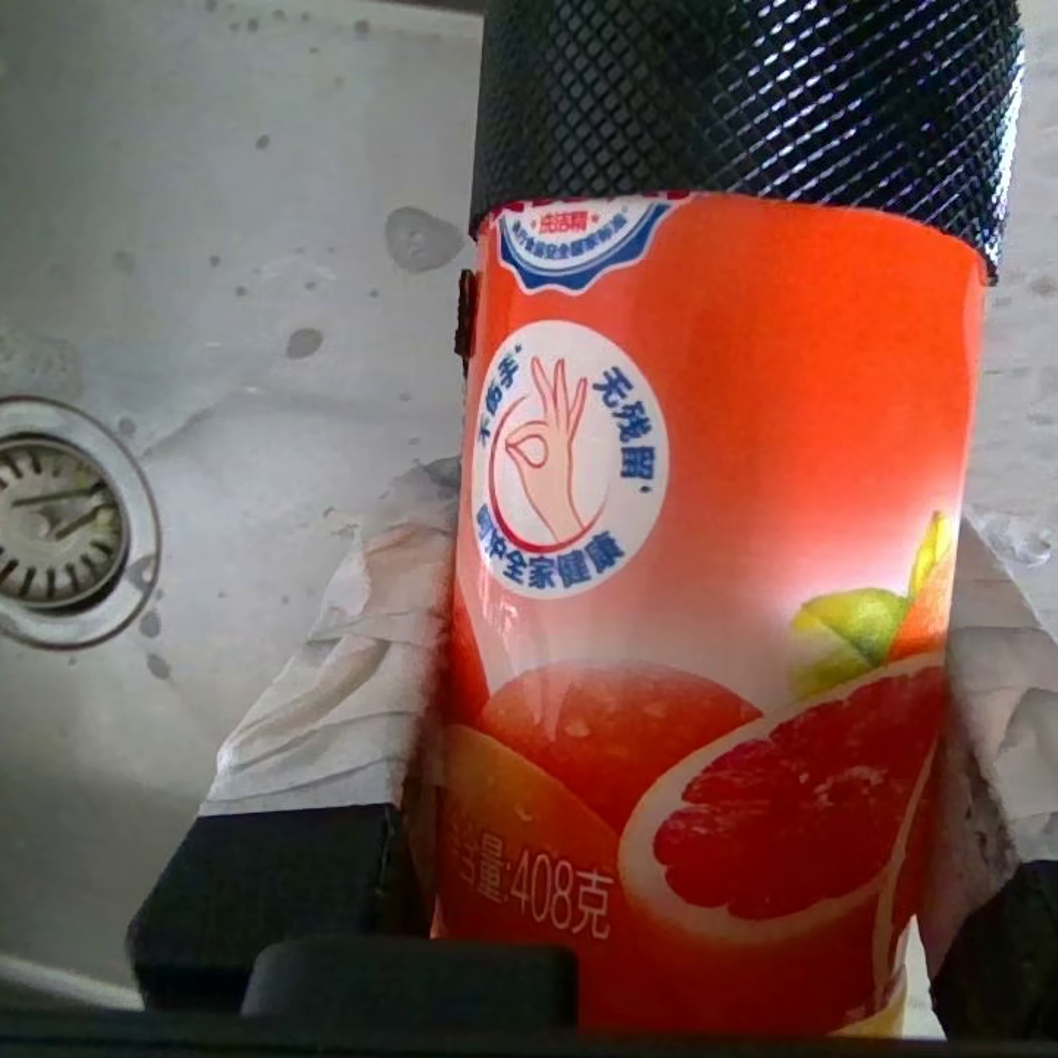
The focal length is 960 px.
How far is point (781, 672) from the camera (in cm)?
9.0
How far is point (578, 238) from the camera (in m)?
0.090
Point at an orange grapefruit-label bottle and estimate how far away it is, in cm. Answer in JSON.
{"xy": [726, 357], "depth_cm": 8.7}
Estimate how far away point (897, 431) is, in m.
0.091
